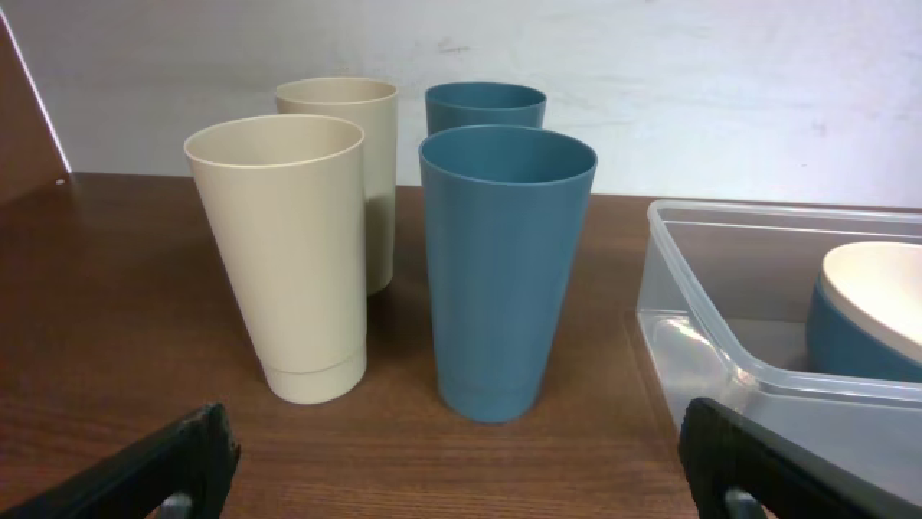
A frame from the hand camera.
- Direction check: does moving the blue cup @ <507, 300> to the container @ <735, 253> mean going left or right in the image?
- Right.
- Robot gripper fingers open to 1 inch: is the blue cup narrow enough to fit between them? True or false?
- False.
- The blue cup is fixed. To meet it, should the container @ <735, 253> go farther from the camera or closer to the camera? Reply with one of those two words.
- Closer.
